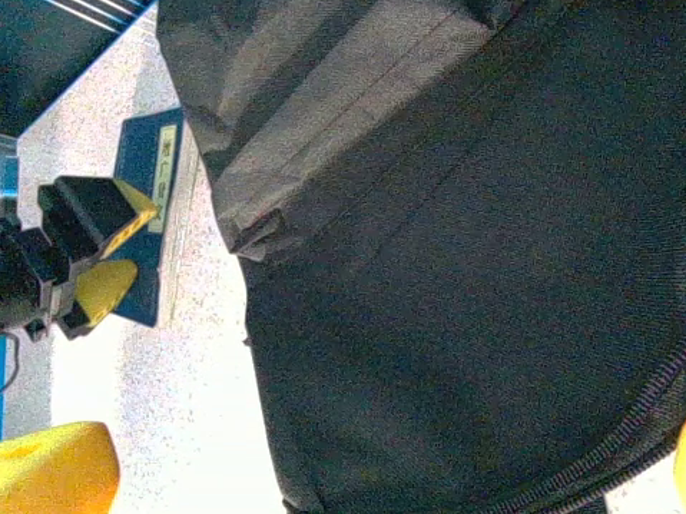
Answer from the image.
**camera-to-spot at (88, 414) minus camera-to-spot at (340, 2)? Measure in cm. Use a full sentence.**
Subtracting the depth of the spot at (340, 2) from that of the spot at (88, 414) gives 29.7 centimeters.

**distance camera the spot at (42, 348)
Measure in cm. Use a full sentence.**
Seen from the camera, the spot at (42, 348) lies at a depth of 64.8 centimeters.

**Range to the spot at (32, 27)? Measure in cm. Use a full sentence.**
The spot at (32, 27) has a depth from the camera of 62.6 centimeters.

**Is the spot at (36, 36) located more distant from the camera compared to the spot at (474, 122)? Return a boolean.**
true

**Give me the range from the camera to the spot at (241, 173). Measure in cm. Use a full sentence.**
From where the picture was taken, the spot at (241, 173) is about 31.8 centimeters away.

**Tell me the distance between the spot at (42, 348) and the spot at (88, 414). Measure in cm. Use a full sentence.**
A string stretched from the spot at (42, 348) to the spot at (88, 414) would measure 13.9 centimeters.

